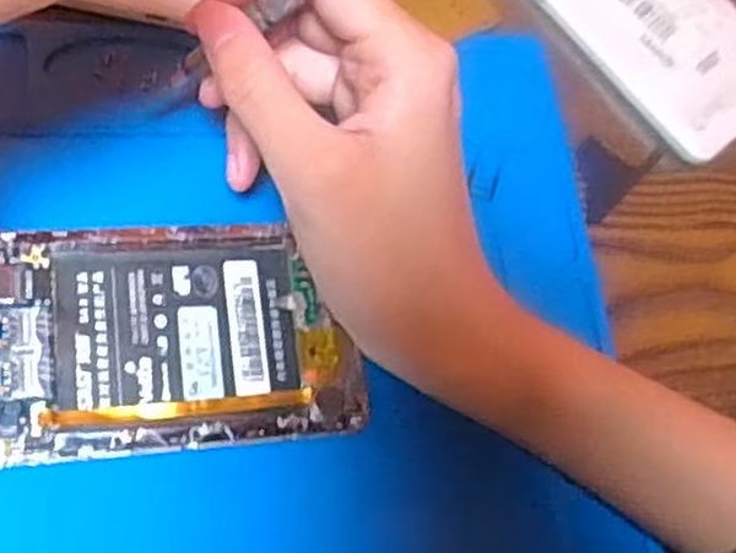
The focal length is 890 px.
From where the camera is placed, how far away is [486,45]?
0.34 m

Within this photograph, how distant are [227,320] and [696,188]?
0.641ft

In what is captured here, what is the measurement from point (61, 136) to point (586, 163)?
19.3 centimetres

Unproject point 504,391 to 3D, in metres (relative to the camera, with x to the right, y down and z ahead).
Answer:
(0.038, 0.033, 0.258)

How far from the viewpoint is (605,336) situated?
1.046ft

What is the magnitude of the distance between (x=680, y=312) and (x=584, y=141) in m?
0.07

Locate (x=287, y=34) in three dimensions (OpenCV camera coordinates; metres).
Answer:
(-0.024, -0.073, 0.266)

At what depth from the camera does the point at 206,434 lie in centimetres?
26.1

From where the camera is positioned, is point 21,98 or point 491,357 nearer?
point 491,357

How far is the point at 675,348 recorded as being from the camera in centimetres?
33.1

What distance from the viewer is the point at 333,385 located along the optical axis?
10.96 inches

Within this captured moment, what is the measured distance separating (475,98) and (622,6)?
0.08 m

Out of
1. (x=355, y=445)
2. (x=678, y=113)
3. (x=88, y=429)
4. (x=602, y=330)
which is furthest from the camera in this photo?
(x=678, y=113)

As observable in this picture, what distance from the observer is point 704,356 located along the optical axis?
33.5cm

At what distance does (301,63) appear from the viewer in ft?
0.88

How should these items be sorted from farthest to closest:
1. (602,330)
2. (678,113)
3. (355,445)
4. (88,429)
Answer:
(678,113) > (602,330) > (355,445) > (88,429)

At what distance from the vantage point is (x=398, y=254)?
0.24 m

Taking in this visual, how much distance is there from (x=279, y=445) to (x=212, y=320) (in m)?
0.04

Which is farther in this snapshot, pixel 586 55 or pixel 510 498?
pixel 586 55

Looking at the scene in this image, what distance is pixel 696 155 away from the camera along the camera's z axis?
0.36 meters

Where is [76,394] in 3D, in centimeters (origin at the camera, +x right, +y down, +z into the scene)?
(-8.5, 3.5, 25.3)

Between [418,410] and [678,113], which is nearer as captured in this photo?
[418,410]

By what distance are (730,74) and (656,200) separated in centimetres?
6.6
